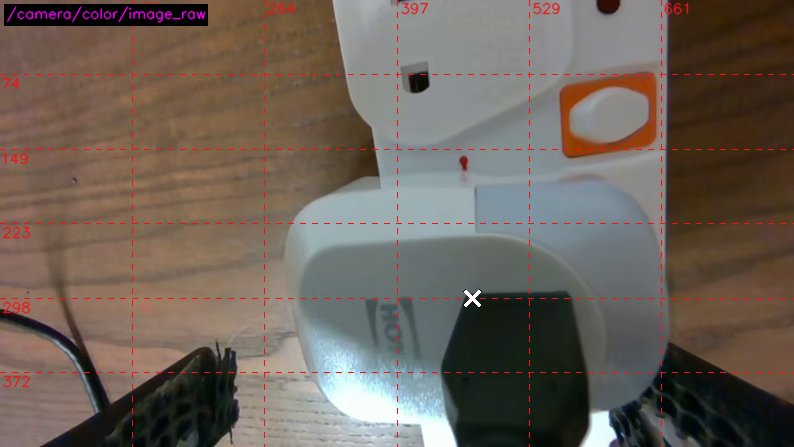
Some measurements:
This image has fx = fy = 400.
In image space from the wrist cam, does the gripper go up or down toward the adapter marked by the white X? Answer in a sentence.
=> To line up on the adapter marked by the white X, the camera view shows the gripper should go up.
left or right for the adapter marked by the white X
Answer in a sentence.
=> In the photo, the adapter marked by the white X is found to the right of the gripper.
